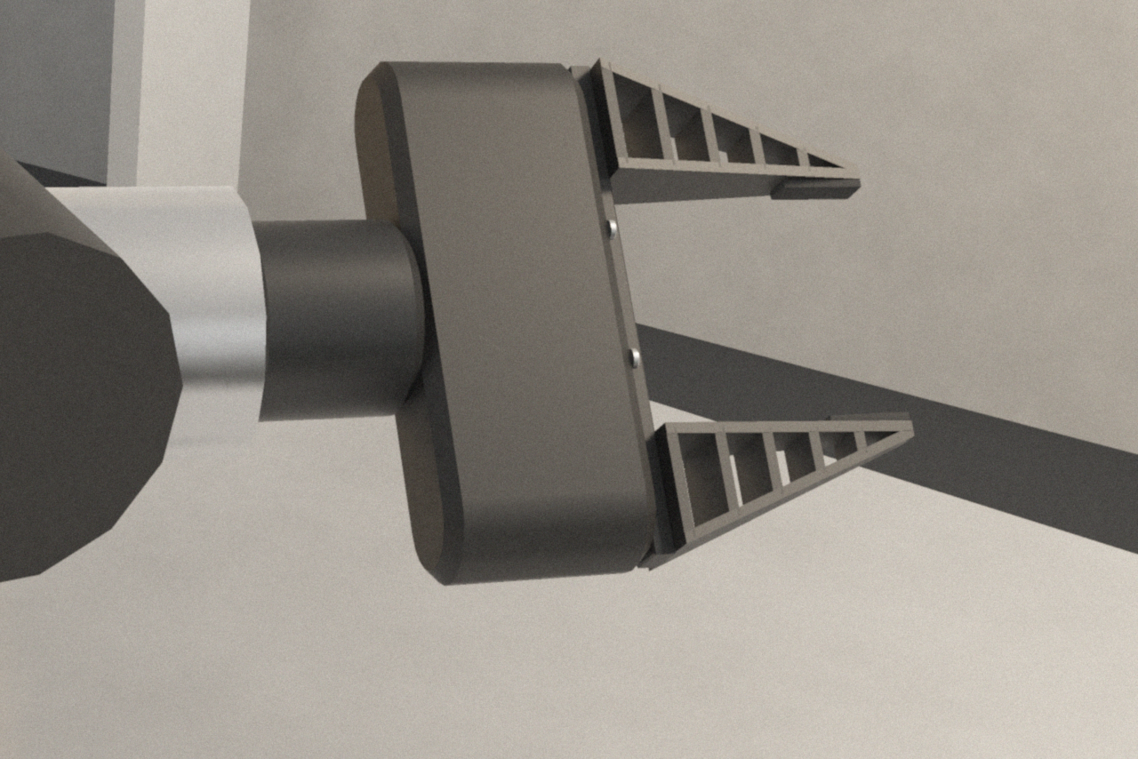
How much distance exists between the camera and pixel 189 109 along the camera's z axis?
8.621 ft

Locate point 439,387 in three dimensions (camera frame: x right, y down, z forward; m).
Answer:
(-0.030, 0.002, 0.591)

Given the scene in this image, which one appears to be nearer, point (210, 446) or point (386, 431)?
point (210, 446)

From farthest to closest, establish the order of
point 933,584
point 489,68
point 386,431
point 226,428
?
point 386,431, point 933,584, point 489,68, point 226,428

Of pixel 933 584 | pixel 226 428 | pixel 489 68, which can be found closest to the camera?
pixel 226 428

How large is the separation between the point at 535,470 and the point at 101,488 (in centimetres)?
10.1

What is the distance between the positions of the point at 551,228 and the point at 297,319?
0.07 m

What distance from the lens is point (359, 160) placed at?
0.63 metres

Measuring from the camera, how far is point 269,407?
0.59m

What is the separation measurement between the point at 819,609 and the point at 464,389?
14.75 inches

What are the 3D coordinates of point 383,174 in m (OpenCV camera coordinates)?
(-0.045, -0.050, 0.616)

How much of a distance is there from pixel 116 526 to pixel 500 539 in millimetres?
378

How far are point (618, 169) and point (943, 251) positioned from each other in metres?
2.01

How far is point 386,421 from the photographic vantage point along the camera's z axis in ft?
3.41

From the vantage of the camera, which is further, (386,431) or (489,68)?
(386,431)

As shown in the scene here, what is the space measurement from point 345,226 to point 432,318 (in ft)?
0.10

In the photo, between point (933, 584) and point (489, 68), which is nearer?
point (489, 68)

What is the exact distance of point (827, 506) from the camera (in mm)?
1016

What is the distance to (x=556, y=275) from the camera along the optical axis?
611 millimetres

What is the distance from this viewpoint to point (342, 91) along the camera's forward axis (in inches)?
110.00

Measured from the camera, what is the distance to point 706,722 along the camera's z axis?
858 millimetres

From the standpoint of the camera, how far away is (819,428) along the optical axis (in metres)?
0.63

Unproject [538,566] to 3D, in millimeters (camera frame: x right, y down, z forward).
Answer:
(-7, 44, 594)
